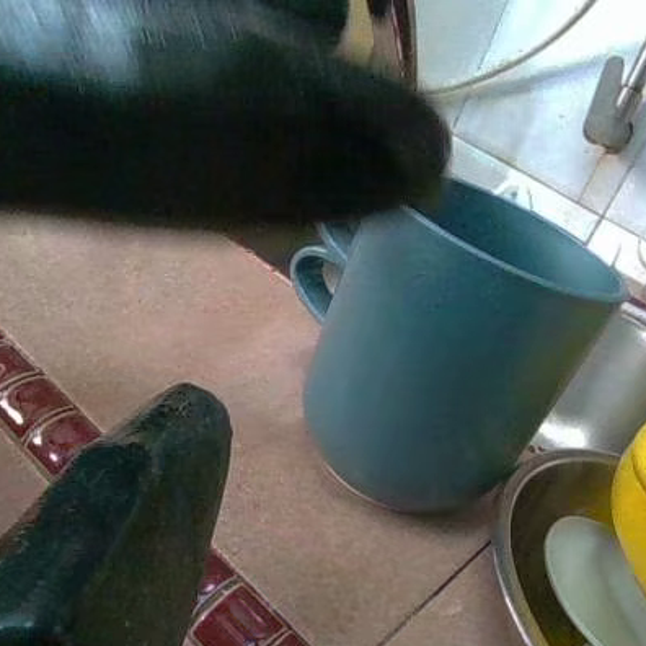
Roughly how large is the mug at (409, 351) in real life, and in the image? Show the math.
Real size ≈ 11.7 cm
Opposite edges: (331, 469), (510, 202)
Size in pixels = √((510 − 331)² + (469 − 202)²) = 321 px
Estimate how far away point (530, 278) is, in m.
0.17
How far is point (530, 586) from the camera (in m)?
0.19
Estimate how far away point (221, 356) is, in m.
0.27
